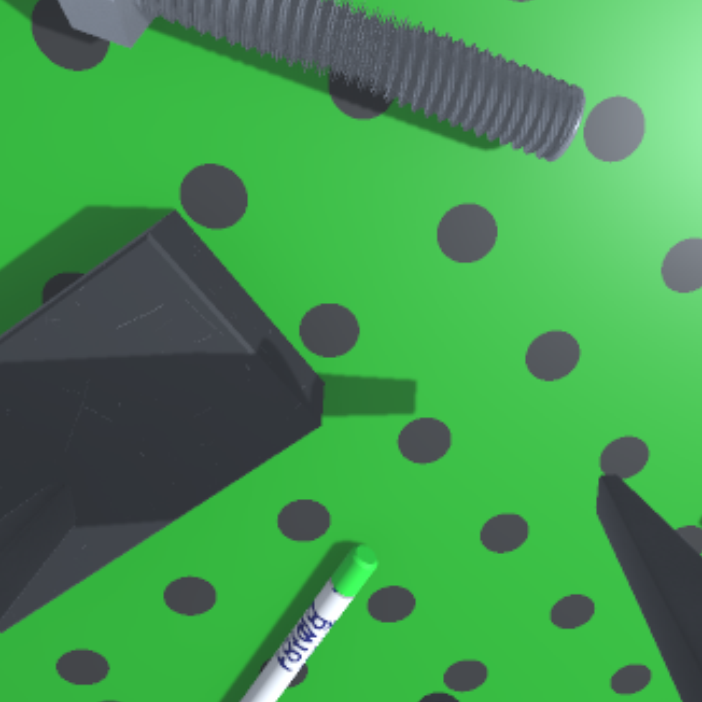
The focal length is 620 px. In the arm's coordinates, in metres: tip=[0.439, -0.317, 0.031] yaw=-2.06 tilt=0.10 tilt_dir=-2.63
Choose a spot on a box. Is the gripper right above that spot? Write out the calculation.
Box: pixel (97, 414)
Where the gripper would land: (340, 402)
Error right in the image ≈ -0.049 m
Error up in the image ≈ 0.013 m
Image right, in the arm's axes = (cos(yaw), sin(yaw)) = (cos(-2.06), sin(-2.06)) = (-0.470, -0.883)
Image up, in the arm's axes = (-sin(yaw), cos(yaw)) = (0.883, -0.470)
Move = error right × image right + error up × image up = -0.049 × (-0.470, -0.883) + 0.013 × (0.883, -0.470) = (0.035, 0.037) m
New position = tip + move = (0.439, -0.317) + (0.035, 0.037) = (0.474, -0.280) m
Length of the move = √(0.035² + 0.037²) = 0.051 m
Lined up (within 0.02 m)? 0.051 ≥ 0.02, so no
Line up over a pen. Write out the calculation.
Pen: pixel (311, 629)
Where the gripper would land: (340, 402)
Error right in the image ≈ -0.011 m
Error up in the image ≈ -0.067 m
Image right, in the arm's axes = (cos(yaw), sin(yaw)) = (cos(-2.06), sin(-2.06)) = (-0.470, -0.883)
Image up, in the arm's axes = (-sin(yaw), cos(yaw)) = (0.883, -0.470)
Move = error right × image right + error up × image up = -0.011 × (-0.470, -0.883) + (-0.067) × (0.883, -0.470) = (-0.054, 0.041) m
New position = tip + move = (0.439, -0.317) + (-0.054, 0.041) = (0.385, -0.276) m
Length of the move = √((-0.054)² + 0.041²) = 0.068 m
Lined up to begin with (within 0.02 m)? 0.068 ≥ 0.02, so no
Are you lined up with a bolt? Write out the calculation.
Bolt: pixel (248, 3)
Where the gripper would land: (340, 402)
Error right in the image ≈ -0.011 m
Error up in the image ≈ 0.089 m
Image right, in the arm's axes = (cos(yaw), sin(yaw)) = (cos(-2.06), sin(-2.06)) = (-0.470, -0.883)
Image up, in the arm's axes = (-sin(yaw), cos(yaw)) = (0.883, -0.470)
Move = error right × image right + error up × image up = -0.011 × (-0.470, -0.883) + 0.089 × (0.883, -0.470) = (0.084, -0.032) m
New position = tip + move = (0.439, -0.317) + (0.084, -0.032) = (0.523, -0.349) m
Length of the move = √(0.084² + (-0.032)²) = 0.090 m
Lined up (within 0.02 m)? 0.090 ≥ 0.02, so no
